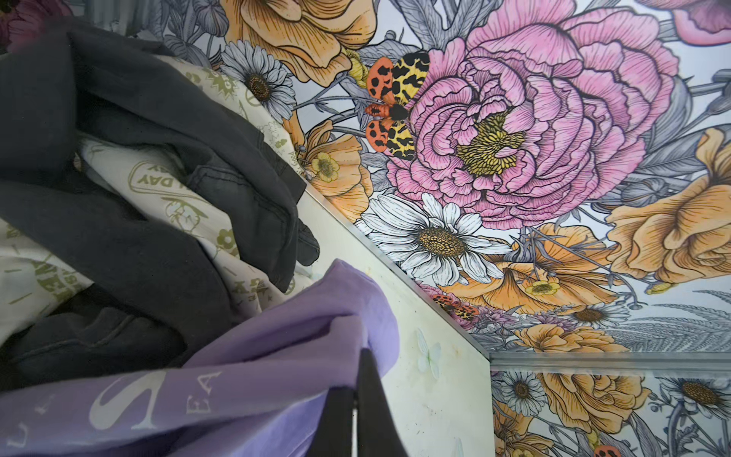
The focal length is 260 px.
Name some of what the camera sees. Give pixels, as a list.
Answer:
- dark grey garment (118,237)

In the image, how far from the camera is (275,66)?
391 mm

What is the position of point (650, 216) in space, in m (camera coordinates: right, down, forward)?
(0.458, -0.005, 0.398)

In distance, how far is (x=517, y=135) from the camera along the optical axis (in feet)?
1.206

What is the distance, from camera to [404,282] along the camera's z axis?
0.651m

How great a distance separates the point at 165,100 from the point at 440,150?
0.357 meters

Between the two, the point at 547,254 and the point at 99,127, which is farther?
the point at 547,254

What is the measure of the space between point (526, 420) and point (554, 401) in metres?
0.094

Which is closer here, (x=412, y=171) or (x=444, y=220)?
(x=412, y=171)

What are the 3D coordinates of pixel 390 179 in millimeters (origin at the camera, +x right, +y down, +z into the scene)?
(63, -71, 478)

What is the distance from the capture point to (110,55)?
0.177 metres

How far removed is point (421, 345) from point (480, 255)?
240mm

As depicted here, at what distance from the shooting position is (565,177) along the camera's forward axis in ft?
1.287

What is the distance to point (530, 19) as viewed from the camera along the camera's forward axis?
0.282m

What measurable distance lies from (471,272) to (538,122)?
0.349 metres

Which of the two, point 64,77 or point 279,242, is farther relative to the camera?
point 279,242

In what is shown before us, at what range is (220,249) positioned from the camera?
18.5 cm

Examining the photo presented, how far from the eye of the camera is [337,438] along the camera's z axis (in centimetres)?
5.9
